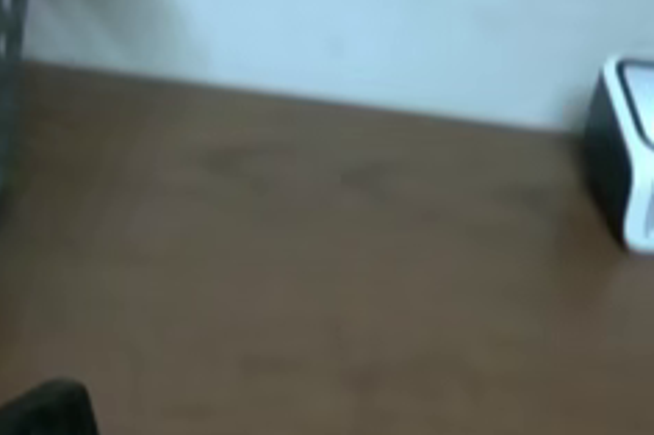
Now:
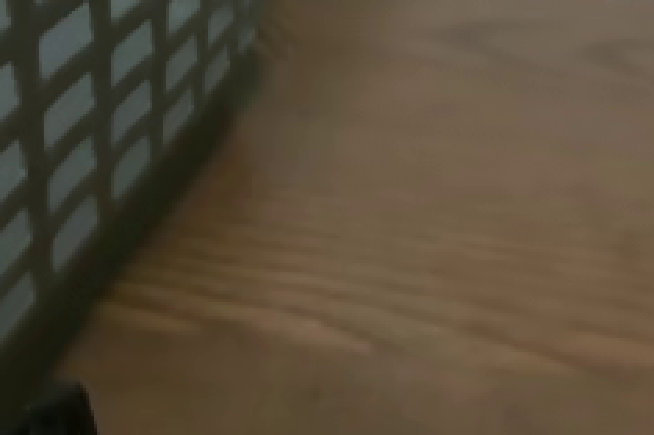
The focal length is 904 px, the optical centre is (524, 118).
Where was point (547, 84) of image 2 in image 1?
[300, 211]
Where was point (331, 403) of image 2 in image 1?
out of view
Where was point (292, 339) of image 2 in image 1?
out of view
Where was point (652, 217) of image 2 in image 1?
[390, 346]
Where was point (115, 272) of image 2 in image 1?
out of view
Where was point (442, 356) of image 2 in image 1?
out of view
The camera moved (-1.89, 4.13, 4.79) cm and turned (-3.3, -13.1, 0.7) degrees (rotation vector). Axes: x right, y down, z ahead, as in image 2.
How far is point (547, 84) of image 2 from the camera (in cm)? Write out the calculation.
In image 1: (300, 211)
Lens distortion: small
Without the rotation = (300, 211) rotated by (3.3, 13.1, -0.7) degrees = (512, 158)
Shift in y = 158 - 84 = 74 px
Pixels from centre = 158 - 118 = 40 px
Depth = (focal length × move down - pixels from centre × move ahead) / shift = (904 × 4.13 - 40 × 4.79) / 74 = (3733.52 - 191.6) / 74 = 3541.92 / 74 = 47.9 cm
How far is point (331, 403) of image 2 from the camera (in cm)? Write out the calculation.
In image 1: out of view, so can't triangulate
Depth by eye ≈ 29.6 cm
